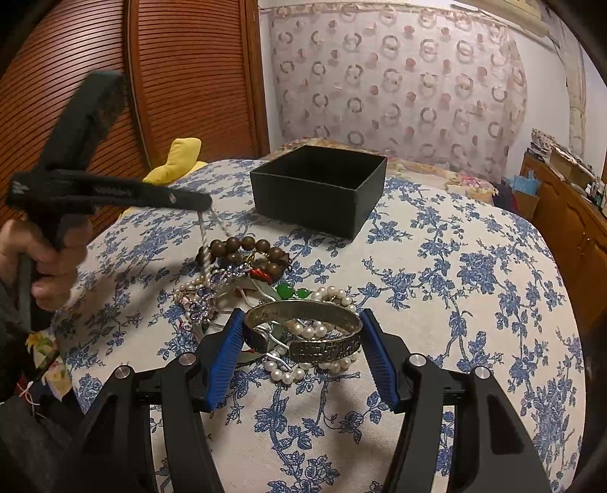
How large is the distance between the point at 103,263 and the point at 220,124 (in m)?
1.039

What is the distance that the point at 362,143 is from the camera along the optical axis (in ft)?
6.211

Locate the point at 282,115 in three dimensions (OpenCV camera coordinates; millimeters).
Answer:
(-202, -1394, 2019)

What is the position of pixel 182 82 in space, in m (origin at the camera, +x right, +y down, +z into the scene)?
(-0.516, -0.744, 0.696)

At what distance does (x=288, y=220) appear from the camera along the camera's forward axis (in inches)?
10.42

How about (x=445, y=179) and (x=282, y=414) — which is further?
(x=445, y=179)

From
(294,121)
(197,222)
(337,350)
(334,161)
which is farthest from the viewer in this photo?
(294,121)

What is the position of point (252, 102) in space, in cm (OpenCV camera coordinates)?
(-29.2, -90.1, 114.4)

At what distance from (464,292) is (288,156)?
0.270 meters

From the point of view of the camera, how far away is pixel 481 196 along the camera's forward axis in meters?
0.883

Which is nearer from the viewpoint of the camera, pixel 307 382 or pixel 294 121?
pixel 307 382

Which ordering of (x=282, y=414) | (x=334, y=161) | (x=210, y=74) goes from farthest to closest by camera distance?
(x=210, y=74)
(x=334, y=161)
(x=282, y=414)

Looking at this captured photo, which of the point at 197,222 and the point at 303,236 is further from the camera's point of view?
the point at 197,222

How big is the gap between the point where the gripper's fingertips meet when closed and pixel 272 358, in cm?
3.7

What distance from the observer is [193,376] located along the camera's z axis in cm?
6.4

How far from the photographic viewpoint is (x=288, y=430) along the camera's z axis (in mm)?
108

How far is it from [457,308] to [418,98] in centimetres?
200.1

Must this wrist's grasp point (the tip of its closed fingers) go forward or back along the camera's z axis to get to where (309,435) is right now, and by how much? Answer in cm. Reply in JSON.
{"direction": "back", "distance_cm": 2.4}

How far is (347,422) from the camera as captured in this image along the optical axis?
11.0 centimetres

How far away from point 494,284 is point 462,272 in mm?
40

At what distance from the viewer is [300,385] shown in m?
0.131

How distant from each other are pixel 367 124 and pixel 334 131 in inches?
12.68

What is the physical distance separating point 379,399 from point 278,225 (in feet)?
0.675

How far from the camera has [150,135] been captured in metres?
0.680

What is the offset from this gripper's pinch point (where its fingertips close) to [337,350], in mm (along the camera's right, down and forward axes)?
(13, 1, -41)

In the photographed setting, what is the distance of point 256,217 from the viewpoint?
281mm

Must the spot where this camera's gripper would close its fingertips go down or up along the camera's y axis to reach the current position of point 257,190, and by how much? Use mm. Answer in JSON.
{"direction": "up", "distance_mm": 112}
